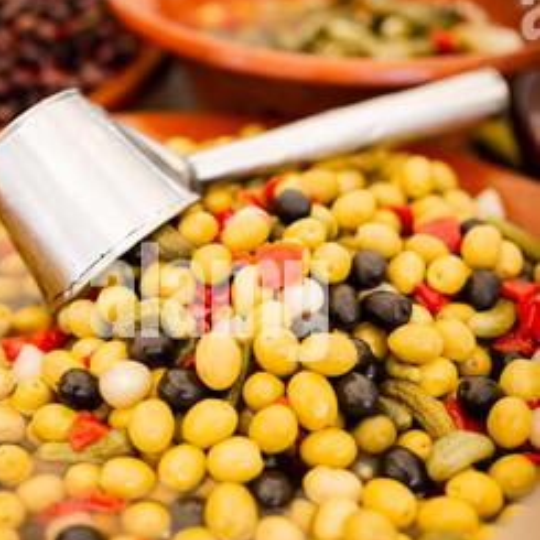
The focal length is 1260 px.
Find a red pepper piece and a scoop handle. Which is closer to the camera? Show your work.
Red pepper piece: pixel (82, 505), depth: about 54.7 cm
Scoop handle: pixel (360, 126), depth: about 67.1 cm
Comparison: 54.7 < 67.1
Answer: red pepper piece
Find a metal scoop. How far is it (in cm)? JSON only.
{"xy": [146, 184], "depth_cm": 61.6}
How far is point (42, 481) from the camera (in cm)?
55.6
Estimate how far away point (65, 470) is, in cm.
56.9
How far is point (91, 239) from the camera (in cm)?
59.6
